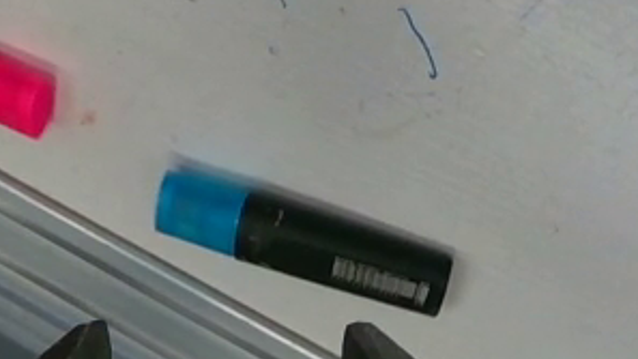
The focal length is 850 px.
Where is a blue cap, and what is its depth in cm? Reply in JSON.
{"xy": [198, 205], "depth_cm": 30.2}
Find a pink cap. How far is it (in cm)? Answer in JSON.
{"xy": [7, 91], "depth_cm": 31.2}
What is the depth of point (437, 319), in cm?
30.2
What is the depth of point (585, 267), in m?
0.268
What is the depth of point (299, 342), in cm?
33.4
